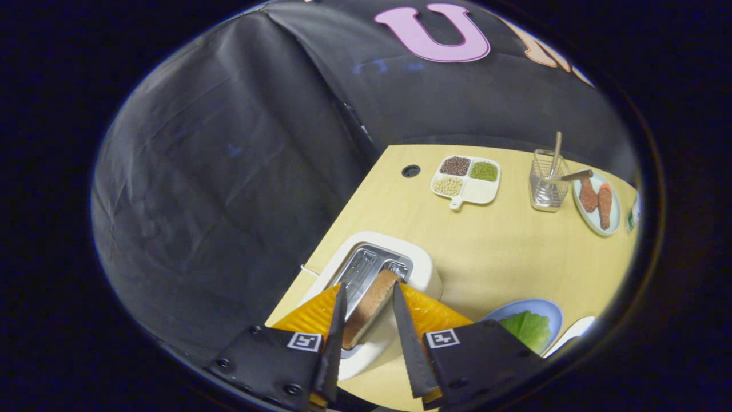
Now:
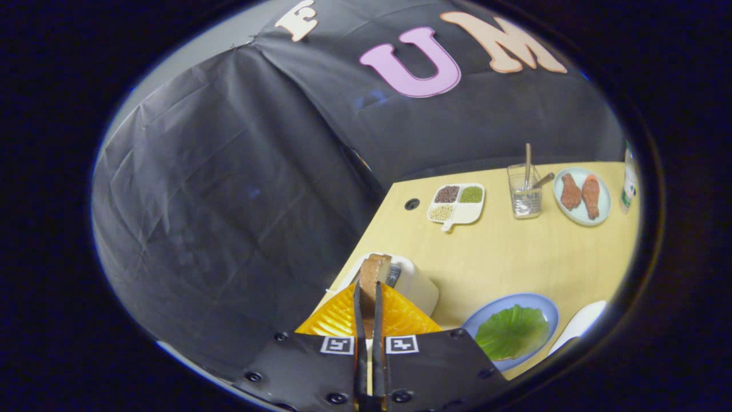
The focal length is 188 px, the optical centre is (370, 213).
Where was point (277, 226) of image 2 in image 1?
[249, 187]
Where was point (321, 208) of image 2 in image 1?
[301, 168]
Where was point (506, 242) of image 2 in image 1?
[521, 232]
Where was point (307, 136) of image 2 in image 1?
[297, 86]
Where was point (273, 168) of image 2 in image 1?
[251, 119]
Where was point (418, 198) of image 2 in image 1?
[419, 165]
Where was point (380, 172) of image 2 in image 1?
[374, 132]
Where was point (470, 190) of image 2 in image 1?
[484, 166]
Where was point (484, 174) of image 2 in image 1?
[500, 152]
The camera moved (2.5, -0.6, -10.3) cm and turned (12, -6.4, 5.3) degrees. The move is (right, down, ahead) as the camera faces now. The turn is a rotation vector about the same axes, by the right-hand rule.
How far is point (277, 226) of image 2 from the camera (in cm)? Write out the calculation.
Same point in image 1: (249, 187)
Lens distortion: too large to triangulate
Depth ≈ 63.5 cm
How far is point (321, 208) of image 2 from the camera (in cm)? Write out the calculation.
Same point in image 1: (301, 168)
Lens distortion: too large to triangulate
Depth ≈ 75.2 cm
